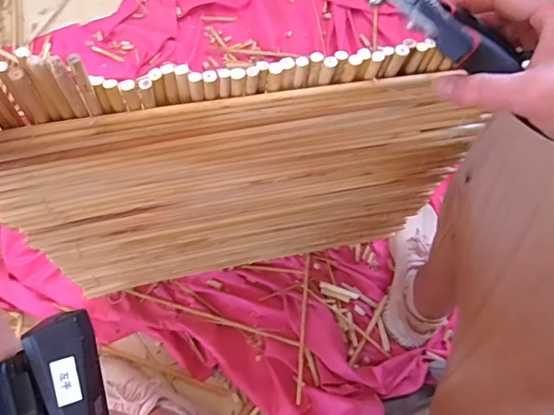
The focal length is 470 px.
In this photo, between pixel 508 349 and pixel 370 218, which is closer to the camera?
pixel 508 349

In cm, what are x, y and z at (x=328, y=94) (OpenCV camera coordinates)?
(3.9, -8.7, 36.4)

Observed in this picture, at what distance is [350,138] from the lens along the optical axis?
0.44m

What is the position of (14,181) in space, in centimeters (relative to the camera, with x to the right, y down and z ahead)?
(-20.6, -2.0, 36.0)

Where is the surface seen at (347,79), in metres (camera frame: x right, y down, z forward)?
(0.055, -0.101, 0.371)

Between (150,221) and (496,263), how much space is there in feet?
1.11

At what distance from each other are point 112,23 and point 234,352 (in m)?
0.67

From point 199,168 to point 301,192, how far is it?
145 millimetres

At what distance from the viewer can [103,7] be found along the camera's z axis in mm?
923

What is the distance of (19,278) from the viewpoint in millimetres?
715

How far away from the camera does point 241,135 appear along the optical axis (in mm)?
383

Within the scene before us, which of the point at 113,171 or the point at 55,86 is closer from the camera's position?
the point at 55,86

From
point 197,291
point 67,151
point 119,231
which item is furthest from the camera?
point 197,291

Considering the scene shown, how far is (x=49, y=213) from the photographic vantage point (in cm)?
42.3

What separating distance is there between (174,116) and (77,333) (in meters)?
0.17

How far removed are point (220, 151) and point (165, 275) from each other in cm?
32.5

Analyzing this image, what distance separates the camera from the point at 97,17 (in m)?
0.91

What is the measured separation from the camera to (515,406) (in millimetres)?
426

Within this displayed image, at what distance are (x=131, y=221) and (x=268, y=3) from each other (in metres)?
0.66

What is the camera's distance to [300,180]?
1.654ft

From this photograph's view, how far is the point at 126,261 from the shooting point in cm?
59.2

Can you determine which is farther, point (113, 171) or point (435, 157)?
point (435, 157)

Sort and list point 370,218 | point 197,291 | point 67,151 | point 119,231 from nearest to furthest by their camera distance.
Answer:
point 67,151
point 119,231
point 370,218
point 197,291
